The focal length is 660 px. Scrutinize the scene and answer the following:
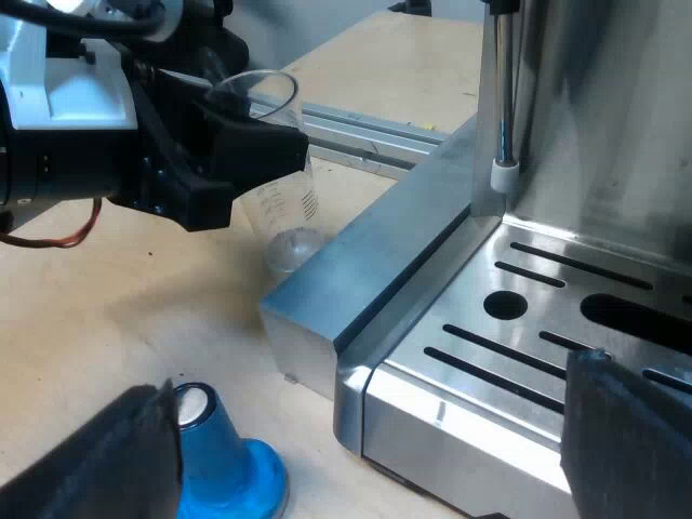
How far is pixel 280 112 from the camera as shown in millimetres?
346

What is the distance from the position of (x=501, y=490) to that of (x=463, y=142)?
233mm

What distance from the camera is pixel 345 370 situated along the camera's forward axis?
28.3cm

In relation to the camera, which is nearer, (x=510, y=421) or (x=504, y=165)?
(x=510, y=421)

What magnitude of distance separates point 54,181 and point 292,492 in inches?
6.69

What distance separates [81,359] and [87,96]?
0.570 feet

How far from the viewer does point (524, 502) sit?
24.3cm

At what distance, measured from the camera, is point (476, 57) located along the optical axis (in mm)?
621

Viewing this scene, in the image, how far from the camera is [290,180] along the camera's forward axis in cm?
36.0

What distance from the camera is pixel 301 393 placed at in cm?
34.5

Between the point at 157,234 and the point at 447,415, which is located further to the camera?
the point at 157,234

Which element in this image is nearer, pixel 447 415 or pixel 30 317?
pixel 447 415

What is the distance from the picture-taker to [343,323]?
1.004 feet

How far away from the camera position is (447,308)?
0.30 meters

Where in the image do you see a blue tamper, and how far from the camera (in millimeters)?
(221, 465), 269 millimeters

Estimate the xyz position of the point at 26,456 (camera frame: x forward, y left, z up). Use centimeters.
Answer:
(34.0, 16.8, -9.5)

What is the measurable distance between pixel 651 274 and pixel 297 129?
0.18 metres

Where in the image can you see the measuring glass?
(284, 188)

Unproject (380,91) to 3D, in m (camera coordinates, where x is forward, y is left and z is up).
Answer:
(0.599, -0.022, 0.163)
